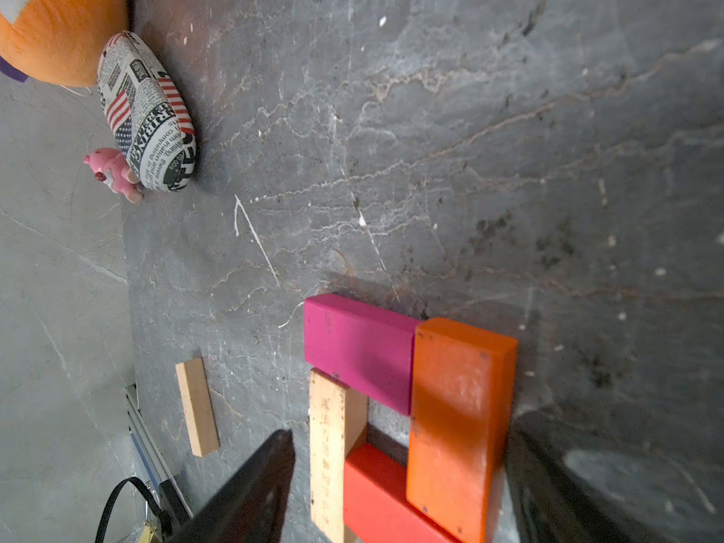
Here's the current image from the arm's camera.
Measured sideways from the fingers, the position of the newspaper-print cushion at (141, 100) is 18.9 cm to the left.
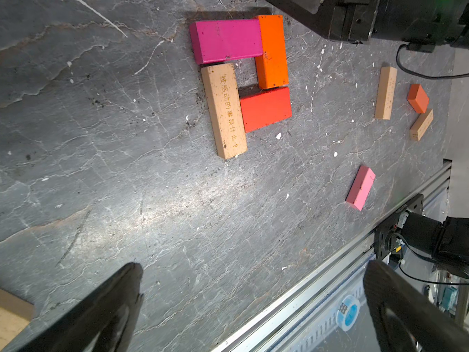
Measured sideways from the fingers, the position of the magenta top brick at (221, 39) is 2.6 cm to the left.
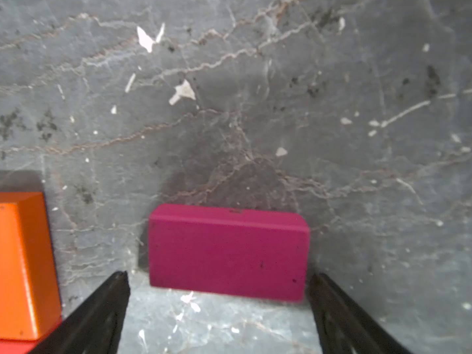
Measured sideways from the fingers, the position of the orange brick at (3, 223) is 9.2 cm to the left.
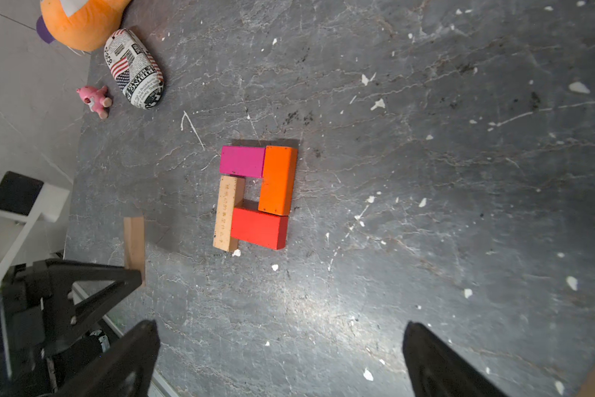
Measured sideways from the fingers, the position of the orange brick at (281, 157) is 0.5 cm to the left.
